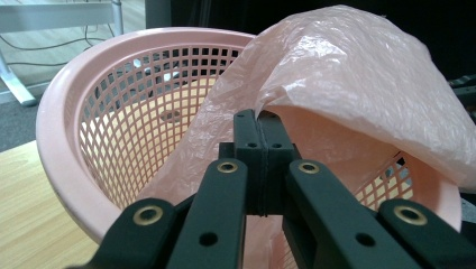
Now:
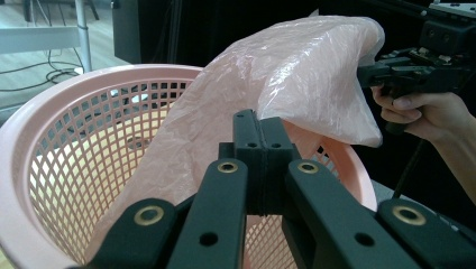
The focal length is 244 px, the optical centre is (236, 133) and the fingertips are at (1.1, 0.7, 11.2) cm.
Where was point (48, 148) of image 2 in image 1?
[90, 116]
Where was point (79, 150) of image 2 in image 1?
[115, 120]
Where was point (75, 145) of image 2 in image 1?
[112, 115]
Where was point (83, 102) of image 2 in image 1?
[118, 68]
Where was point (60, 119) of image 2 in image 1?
[97, 85]
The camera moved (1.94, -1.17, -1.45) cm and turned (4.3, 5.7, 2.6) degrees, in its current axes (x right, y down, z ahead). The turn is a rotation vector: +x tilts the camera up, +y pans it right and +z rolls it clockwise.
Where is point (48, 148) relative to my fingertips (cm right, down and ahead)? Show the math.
Same point in image 1: (90, 116)
Lens distortion: small
Without the rotation = (90, 116) rotated by (-4.3, -5.7, -2.6) degrees = (55, 141)
Shift in x = 55 - 48 = 7 px, too small to triangulate
Depth ≈ 17.8 cm
Right of the camera ≈ -13.9 cm
Down from the camera ≈ 1.1 cm
From the fingertips = (right, down, depth) - fingertips = (-13.9, 1.1, 17.8) - (1.1, 0.7, 11.2) = (-15.0, 0.4, 6.6) cm
If I closed now, would that point be between the fingertips? no
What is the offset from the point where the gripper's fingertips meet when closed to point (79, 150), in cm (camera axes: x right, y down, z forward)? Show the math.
Same point in image 1: (115, 120)
Lens distortion: small
Without the rotation = (115, 120) rotated by (-4.3, -5.7, -2.6) degrees = (83, 145)
Shift in y = 145 - 150 = -5 px, too small to triangulate
Depth ≈ 23.4 cm
Right of the camera ≈ -15.3 cm
Down from the camera ≈ 1.6 cm
From the fingertips = (right, down, depth) - fingertips = (-15.3, 1.6, 23.4) - (1.1, 0.7, 11.2) = (-16.4, 0.9, 12.2) cm
If I closed now, would that point be between the fingertips? no
